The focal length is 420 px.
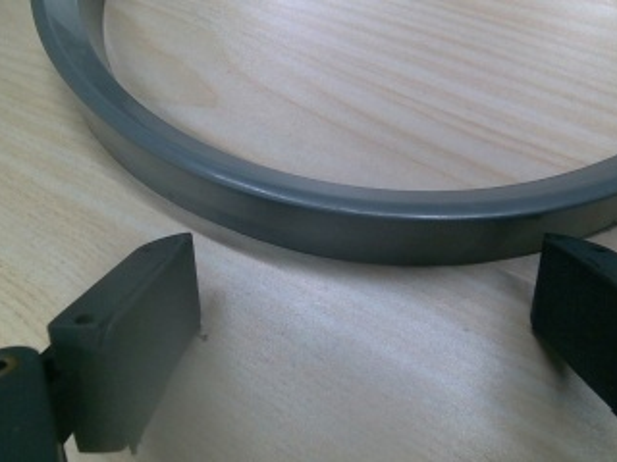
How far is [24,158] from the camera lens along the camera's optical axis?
0.131 m

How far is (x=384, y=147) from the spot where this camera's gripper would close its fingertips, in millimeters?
37

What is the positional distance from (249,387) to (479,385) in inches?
2.06

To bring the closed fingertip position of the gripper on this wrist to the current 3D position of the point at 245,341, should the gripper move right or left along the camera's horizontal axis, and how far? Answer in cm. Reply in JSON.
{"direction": "left", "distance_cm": 2.9}

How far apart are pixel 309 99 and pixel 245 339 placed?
0.263ft

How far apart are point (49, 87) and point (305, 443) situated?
140 millimetres

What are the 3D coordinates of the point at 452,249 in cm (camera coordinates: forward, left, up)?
(10.1, -3.5, -0.4)

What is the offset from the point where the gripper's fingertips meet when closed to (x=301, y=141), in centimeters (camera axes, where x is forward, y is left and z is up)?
(1.8, 1.6, 3.4)

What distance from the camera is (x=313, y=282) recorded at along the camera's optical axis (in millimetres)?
107

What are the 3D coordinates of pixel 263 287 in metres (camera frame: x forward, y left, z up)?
(0.107, 0.011, -0.014)

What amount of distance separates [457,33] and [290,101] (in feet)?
0.226

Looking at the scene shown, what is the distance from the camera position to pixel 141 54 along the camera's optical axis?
0.497 ft

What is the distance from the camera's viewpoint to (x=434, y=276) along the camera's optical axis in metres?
0.106

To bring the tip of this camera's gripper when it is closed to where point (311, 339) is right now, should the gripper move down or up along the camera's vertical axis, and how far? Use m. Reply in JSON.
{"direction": "down", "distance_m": 0.020}

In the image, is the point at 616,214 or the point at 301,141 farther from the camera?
the point at 301,141

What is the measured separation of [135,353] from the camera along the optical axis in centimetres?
6.6

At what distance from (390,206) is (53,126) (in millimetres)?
113

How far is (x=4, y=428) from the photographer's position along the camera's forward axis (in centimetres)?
4.8

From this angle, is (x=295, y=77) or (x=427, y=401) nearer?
(x=427, y=401)

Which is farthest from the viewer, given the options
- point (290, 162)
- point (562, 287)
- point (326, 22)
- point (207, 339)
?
point (326, 22)

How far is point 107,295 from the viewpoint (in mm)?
66

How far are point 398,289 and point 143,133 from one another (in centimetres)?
7.6

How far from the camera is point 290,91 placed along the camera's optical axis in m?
0.140

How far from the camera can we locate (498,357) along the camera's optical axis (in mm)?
96

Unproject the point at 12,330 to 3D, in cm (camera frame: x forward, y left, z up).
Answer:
(10.5, 7.2, -2.4)

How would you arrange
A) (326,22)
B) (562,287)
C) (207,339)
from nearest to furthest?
(562,287) < (207,339) < (326,22)

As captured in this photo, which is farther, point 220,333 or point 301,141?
point 301,141
